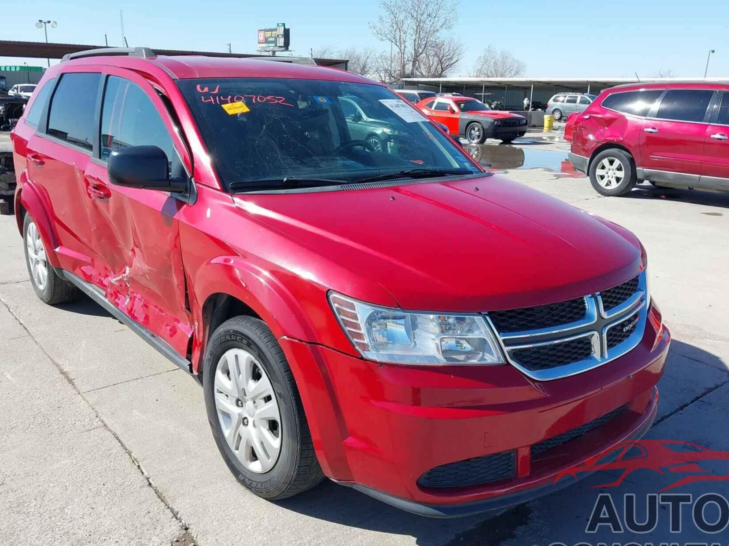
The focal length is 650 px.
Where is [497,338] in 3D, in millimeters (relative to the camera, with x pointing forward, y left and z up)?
(2283, -466, -229)

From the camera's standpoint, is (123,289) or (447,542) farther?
(123,289)

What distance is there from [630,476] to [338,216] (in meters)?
1.88

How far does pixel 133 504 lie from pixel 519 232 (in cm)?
203

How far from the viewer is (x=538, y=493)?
2.36 m

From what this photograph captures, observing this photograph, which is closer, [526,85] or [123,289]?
[123,289]

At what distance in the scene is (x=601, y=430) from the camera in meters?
2.64

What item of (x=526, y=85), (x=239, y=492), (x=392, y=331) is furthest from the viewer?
(x=526, y=85)

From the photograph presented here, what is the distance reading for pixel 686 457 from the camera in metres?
3.25

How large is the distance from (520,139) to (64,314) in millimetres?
23832

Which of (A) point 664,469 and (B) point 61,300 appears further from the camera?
(B) point 61,300

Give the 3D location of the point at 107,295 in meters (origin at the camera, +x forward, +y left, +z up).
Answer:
(4.12, 1.61, -0.14)

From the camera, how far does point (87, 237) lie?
4213mm

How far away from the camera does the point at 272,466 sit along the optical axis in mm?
2688

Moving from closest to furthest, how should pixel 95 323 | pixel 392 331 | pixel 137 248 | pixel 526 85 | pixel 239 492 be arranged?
pixel 392 331 < pixel 239 492 < pixel 137 248 < pixel 95 323 < pixel 526 85

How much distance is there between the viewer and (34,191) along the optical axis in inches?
194

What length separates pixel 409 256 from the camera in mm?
2451

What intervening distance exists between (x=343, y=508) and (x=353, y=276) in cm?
115

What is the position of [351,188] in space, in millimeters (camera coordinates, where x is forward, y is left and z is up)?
(3099, 63, 402)

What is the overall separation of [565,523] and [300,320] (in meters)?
1.46

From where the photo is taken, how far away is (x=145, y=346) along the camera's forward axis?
14.8 ft

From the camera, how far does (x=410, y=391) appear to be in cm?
220

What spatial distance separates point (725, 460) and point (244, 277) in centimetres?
254
